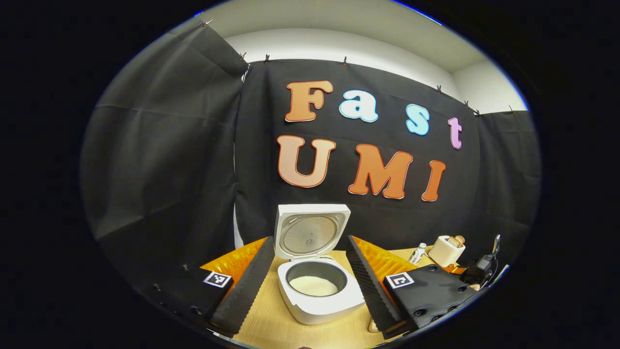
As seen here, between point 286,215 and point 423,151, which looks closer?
point 286,215

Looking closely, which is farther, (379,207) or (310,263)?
(379,207)

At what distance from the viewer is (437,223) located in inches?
30.74

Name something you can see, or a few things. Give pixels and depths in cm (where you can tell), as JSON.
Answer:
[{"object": "rice cooker", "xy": [317, 291], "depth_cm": 41.7}, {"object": "table", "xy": [271, 325]}]

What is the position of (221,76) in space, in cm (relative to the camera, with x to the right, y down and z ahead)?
(-49.1, -62.2, 56.1)

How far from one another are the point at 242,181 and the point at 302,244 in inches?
24.07

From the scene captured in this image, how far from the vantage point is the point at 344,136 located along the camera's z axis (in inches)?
31.22

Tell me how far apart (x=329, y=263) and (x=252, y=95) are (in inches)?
43.61

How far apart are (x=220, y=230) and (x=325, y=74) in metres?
1.24

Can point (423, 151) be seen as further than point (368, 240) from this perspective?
No

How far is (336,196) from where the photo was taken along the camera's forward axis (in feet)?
2.73

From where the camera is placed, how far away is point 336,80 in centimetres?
75.4

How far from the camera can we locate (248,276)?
0.08 meters

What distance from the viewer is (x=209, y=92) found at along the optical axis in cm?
52.0

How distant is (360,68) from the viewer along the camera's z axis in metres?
0.72

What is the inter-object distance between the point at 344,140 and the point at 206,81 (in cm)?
81.3

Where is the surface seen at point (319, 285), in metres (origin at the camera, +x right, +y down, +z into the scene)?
(0.031, 0.468, 0.450)

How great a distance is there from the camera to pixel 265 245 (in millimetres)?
131
